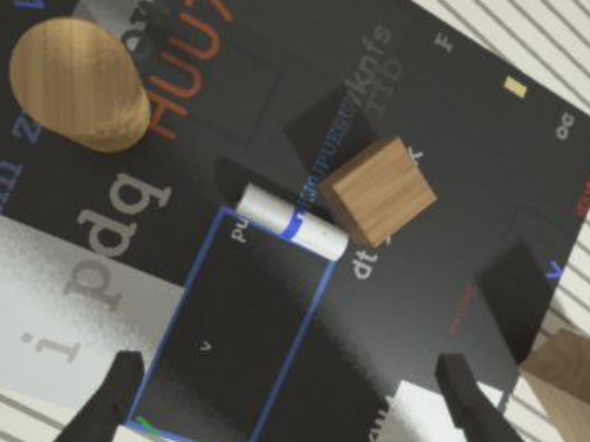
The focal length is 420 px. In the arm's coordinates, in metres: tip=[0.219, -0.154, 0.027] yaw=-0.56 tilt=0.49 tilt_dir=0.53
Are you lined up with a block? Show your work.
Block: at (376, 192)
Spot straight below the gripper: (248, 294)
Error right in the picture ≈ 0.065 m
Error up in the picture ≈ 0.060 m
Picture right, in the arm's axes = (cos(yaw), sin(yaw)) = (cos(-0.56), sin(-0.56)) = (0.847, -0.531)
Picture up, in the arm's axes = (-sin(yaw), cos(yaw)) = (0.531, 0.847)
Move = error right × picture right + error up × picture up = 0.065 × (0.847, -0.531) + 0.060 × (0.531, 0.847) = (0.087, 0.016) m
Target = tip + move = (0.219, -0.154) + (0.087, 0.016) = (0.306, -0.138) m
Length of the move = √(0.087² + 0.016²) = 0.088 m
Lined up (within 0.02 m)? 0.088 ≥ 0.02, so no
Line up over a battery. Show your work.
Battery: at (291, 221)
Spot straight below the gripper: (248, 294)
Error right in the picture ≈ 0.021 m
Error up in the picture ≈ 0.043 m
Picture right, in the arm's axes = (cos(yaw), sin(yaw)) = (cos(-0.56), sin(-0.56)) = (0.847, -0.531)
Picture up, in the arm's axes = (-sin(yaw), cos(yaw)) = (0.531, 0.847)
Move = error right × picture right + error up × picture up = 0.021 × (0.847, -0.531) + 0.043 × (0.531, 0.847) = (0.041, 0.025) m
Target = tip + move = (0.219, -0.154) + (0.041, 0.025) = (0.260, -0.129) m
Length of the move = √(0.041² + 0.025²) = 0.048 m
Lined up already (within 0.02 m)? 0.048 ≥ 0.02, so no
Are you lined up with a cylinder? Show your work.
Cylinder: at (80, 83)
Spot straight below the gripper: (248, 294)
Error right in the picture ≈ -0.072 m
Error up in the picture ≈ 0.100 m
Picture right, in the arm's axes = (cos(yaw), sin(yaw)) = (cos(-0.56), sin(-0.56)) = (0.847, -0.531)
Picture up, in the arm's axes = (-sin(yaw), cos(yaw)) = (0.531, 0.847)
Move = error right × picture right + error up × picture up = -0.072 × (0.847, -0.531) + 0.100 × (0.531, 0.847) = (-0.008, 0.123) m
Target = tip + move = (0.219, -0.154) + (-0.008, 0.123) = (0.211, -0.031) m
Length of the move = √((-0.008)² + 0.123²) = 0.123 m
Lined up (within 0.02 m)? 0.123 ≥ 0.02, so no
